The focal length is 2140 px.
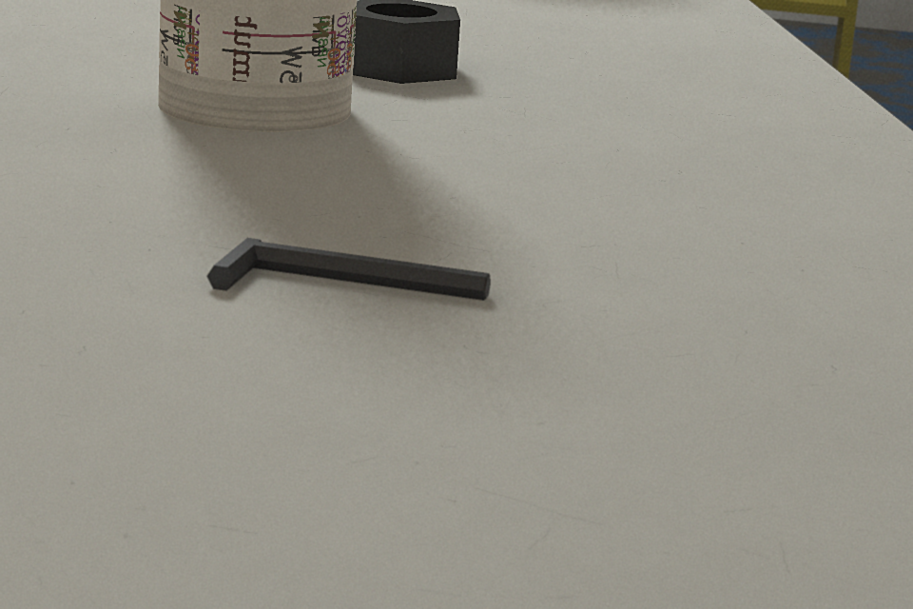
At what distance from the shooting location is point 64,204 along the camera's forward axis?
553 mm

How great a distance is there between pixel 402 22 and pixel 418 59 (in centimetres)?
1.4

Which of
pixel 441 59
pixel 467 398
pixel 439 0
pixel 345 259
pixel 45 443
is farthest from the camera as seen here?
pixel 439 0

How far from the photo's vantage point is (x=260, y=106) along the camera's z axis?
635 millimetres

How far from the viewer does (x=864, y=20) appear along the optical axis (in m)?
4.28

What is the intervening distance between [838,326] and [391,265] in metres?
0.11

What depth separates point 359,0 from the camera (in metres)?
0.74

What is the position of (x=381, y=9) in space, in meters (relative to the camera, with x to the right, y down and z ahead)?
(-0.026, -0.101, 0.736)

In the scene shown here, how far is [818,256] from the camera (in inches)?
21.83

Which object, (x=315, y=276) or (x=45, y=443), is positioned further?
(x=315, y=276)

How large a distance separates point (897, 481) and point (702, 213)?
0.18m

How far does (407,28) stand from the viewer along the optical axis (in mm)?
706

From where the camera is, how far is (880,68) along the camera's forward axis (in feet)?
12.81

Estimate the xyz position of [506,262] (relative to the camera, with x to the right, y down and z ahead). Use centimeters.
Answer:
(1.2, -1.0, 53.1)

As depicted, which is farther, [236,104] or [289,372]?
[236,104]

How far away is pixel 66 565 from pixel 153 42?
417 millimetres

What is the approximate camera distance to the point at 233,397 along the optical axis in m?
0.43
